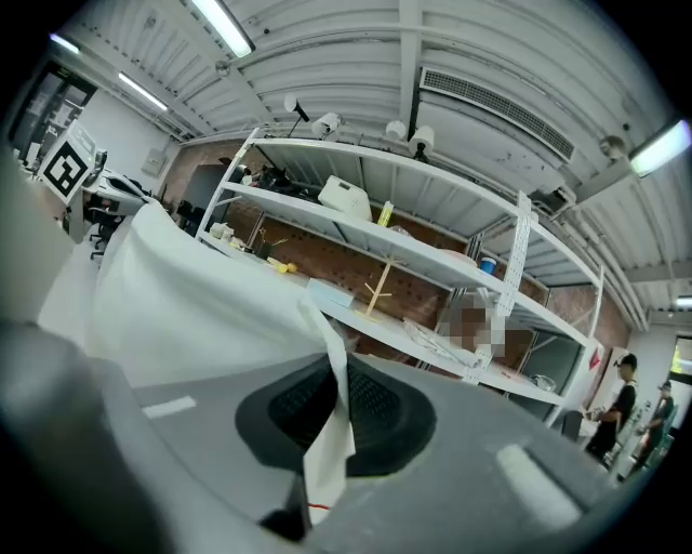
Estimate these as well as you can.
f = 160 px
Now find how far the spot at (471, 168) is from the spot at (329, 313). (in millimetres) Roughly is fine. About 1730 mm.
How much is the distance from the spot at (313, 264) to the spot at (250, 182)? (in millimetres) Roughly is fine. About 843 mm.
Looking at this photo, what's the depth of the spot at (471, 297)? (in millimetres) Roughly is fine. About 1138 mm.
Let me know whether the spot at (430, 300) is farther from the camera than 860 mm. Yes or no? Yes.
what is distance of the spot at (471, 168) to the camera
(in millimetres) Roughly is fine. About 1103 mm.
How distant is the spot at (233, 161) from the spot at (430, 300)? (in millimetres) Roughly is fine. About 1945 mm.
Estimate depth: the spot at (313, 264). (in millimetres) Roughly is fine. About 1463 mm.
